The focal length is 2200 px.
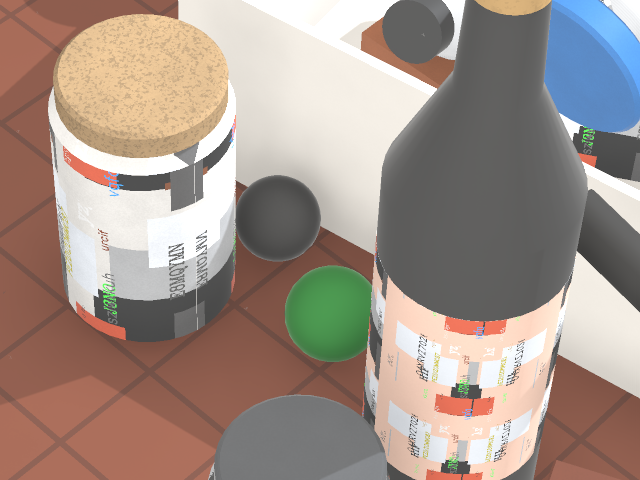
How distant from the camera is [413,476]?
35.29 inches

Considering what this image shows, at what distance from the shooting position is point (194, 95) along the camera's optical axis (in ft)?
2.947

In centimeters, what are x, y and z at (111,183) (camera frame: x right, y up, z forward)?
(-8.5, 2.3, 90.2)

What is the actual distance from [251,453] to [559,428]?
18.9 centimetres

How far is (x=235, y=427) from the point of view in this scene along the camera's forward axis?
32.92 inches

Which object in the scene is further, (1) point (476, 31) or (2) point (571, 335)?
(2) point (571, 335)

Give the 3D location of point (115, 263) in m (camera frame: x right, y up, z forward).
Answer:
(-0.087, -0.010, 0.941)

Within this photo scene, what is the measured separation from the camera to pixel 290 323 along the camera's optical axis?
0.966 metres

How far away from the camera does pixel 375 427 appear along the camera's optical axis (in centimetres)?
89.8

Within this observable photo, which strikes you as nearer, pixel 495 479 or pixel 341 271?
pixel 495 479

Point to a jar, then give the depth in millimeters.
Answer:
(144, 176), 896 millimeters

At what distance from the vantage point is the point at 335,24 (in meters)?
1.119

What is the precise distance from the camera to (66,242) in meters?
0.959

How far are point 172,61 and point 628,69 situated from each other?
0.189 metres

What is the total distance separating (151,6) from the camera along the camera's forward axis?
1128 millimetres

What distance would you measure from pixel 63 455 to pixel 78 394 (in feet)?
0.108

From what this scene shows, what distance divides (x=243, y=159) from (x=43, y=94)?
11.6 centimetres
